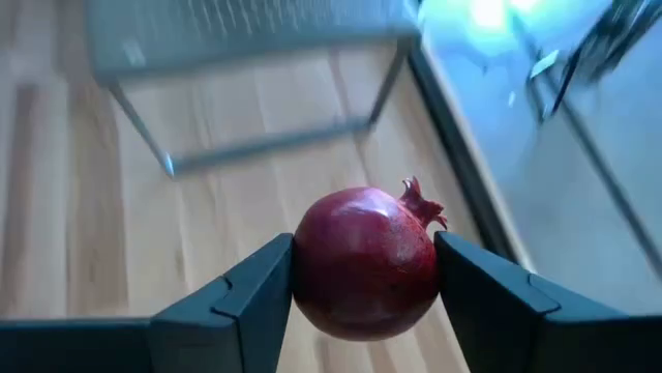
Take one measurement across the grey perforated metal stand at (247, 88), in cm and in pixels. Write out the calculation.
Physical size ~ 22.5 cm
Opposite edges: (108, 88), (391, 88)
Size in pixels = 391 - 108 = 283 px
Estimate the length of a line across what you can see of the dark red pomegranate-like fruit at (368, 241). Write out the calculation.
Physical size ~ 4.3 cm
Opposite edges: (366, 188), (373, 339)
Size in pixels = sqrt((373 - 366)**2 + (339 - 188)**2) = 151 px
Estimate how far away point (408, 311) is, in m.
0.090
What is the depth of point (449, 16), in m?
1.725
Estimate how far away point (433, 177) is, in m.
0.356
